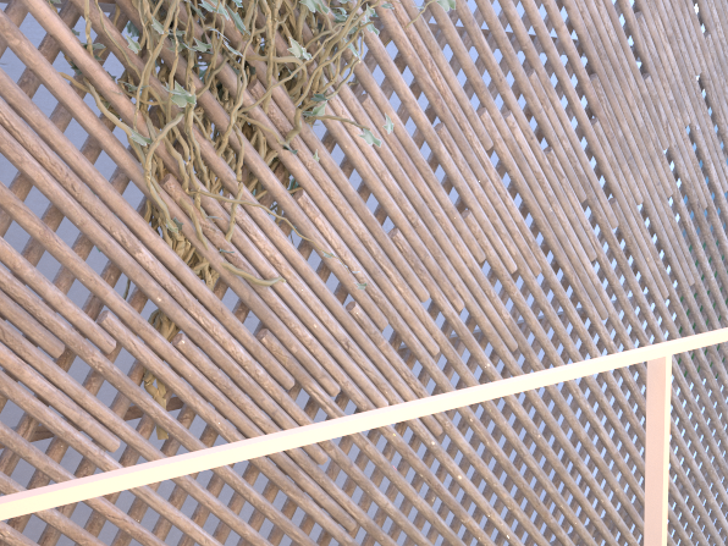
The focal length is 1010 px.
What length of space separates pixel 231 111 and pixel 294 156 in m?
0.23

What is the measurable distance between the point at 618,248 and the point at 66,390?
213 cm

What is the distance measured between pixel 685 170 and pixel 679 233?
20 cm

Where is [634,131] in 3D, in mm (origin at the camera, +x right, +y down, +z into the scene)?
(865, -411, 3649)

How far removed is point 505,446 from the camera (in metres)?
3.23

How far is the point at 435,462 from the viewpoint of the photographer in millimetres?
4731

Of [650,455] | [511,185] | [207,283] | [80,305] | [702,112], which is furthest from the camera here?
[702,112]

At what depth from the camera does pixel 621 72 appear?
358cm

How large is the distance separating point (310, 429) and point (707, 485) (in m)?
3.91

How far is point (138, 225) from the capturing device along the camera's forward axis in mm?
2179

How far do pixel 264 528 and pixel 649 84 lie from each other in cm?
206

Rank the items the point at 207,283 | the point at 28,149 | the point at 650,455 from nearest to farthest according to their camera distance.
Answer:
the point at 650,455 < the point at 28,149 < the point at 207,283

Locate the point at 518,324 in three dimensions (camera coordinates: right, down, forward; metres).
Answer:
(0.49, 0.16, 3.35)

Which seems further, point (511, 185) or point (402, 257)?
point (511, 185)

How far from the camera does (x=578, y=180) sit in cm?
340

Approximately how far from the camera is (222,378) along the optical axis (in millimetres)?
2303

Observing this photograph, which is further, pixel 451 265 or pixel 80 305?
pixel 80 305

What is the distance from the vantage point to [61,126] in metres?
2.14

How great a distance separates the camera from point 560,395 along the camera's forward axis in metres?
3.32

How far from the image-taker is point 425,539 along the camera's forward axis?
2803mm

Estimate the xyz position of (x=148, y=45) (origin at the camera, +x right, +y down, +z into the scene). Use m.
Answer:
(-0.41, -0.39, 2.18)

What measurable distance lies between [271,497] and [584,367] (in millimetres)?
1800

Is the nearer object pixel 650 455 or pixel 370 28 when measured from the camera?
pixel 650 455
